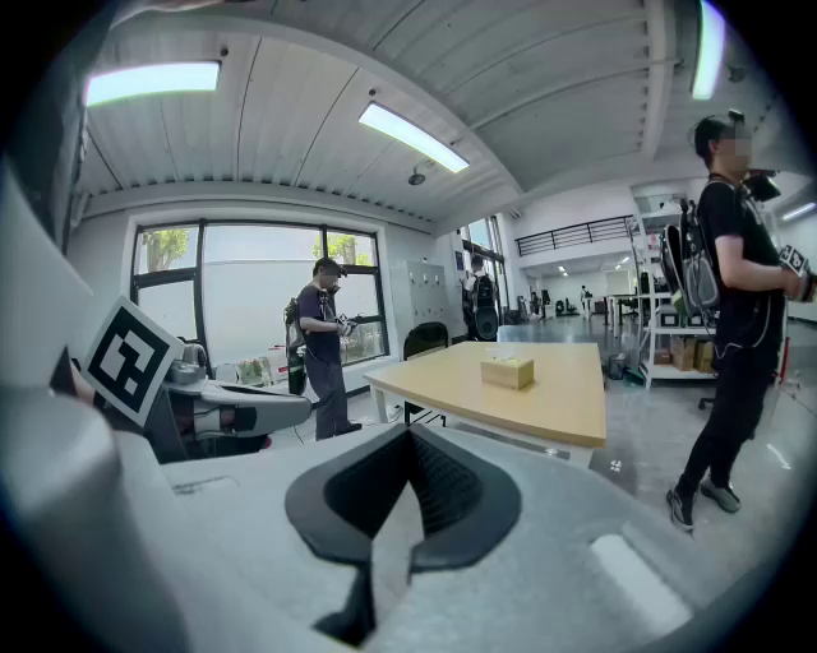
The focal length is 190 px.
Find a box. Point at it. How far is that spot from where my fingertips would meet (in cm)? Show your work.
Where the fingertips would meet: at (400, 419), depth ≈ 10.7 cm
Box: at (506, 371), depth ≈ 59.1 cm
Forward = object depth - fingertip depth = 59.1 - 10.7 = 48.4 cm
Right of the fingertips ≈ 31.5 cm
Down from the fingertips ≈ 8.9 cm
Total distance = sqrt(forward^2 + right^2 + down^2) = sqrt(48.4^2 + 31.5^2 + 8.9^2) = 58.4 cm
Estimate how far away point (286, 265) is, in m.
2.173
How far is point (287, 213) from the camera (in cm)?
194.8
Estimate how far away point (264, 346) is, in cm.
201.4
